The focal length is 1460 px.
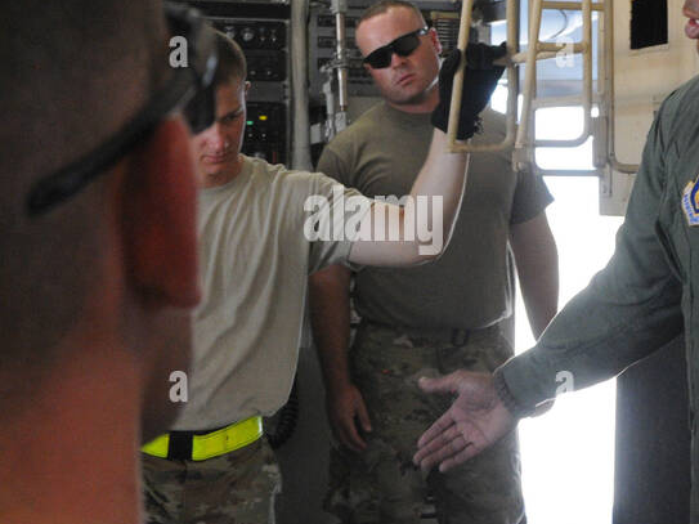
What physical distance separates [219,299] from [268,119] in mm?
1736

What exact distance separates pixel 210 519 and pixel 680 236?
1723 millimetres

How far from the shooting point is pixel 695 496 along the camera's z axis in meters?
2.53

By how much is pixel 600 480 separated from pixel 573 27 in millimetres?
2213

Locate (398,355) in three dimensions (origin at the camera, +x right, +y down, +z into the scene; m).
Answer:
(0.16, 0.30, 4.65)

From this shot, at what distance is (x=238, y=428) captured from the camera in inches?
152

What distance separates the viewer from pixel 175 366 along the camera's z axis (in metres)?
0.86

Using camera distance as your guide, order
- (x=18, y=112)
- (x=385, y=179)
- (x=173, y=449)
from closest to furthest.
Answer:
(x=18, y=112), (x=173, y=449), (x=385, y=179)

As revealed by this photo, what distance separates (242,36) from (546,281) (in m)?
1.45

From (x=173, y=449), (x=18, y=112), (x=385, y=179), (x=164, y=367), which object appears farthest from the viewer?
(x=385, y=179)

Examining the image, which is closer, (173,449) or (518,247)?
(173,449)

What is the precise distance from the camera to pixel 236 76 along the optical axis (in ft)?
12.1

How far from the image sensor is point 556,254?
4.96 metres

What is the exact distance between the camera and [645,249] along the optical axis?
2736 mm

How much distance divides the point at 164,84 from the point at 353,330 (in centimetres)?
420

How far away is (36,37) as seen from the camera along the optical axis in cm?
70

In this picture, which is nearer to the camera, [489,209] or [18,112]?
[18,112]

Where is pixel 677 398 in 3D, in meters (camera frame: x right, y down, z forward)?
(0.88, 0.37, 3.89)

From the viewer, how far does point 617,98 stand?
4201 millimetres

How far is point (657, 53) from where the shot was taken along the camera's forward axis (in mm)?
3920

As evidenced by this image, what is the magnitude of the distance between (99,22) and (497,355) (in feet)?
13.3

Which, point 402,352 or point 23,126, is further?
point 402,352

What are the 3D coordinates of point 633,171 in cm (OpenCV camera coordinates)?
(69, -22, 351)
